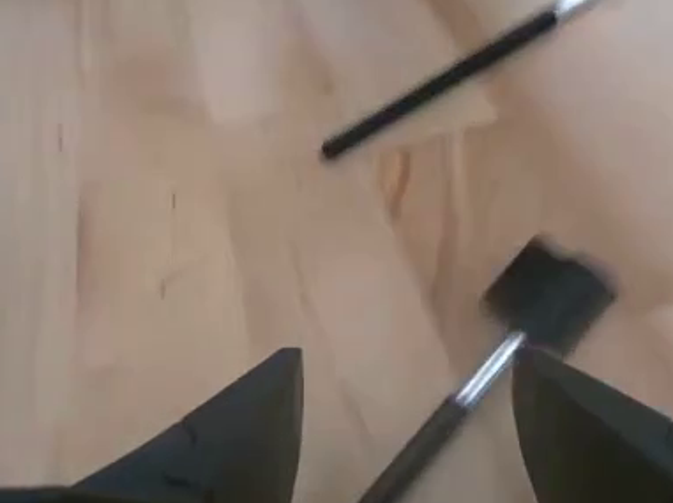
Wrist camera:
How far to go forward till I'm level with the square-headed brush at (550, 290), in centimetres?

About 3.3 centimetres, forward only.

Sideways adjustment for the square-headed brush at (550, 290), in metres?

About 0.036 metres right.

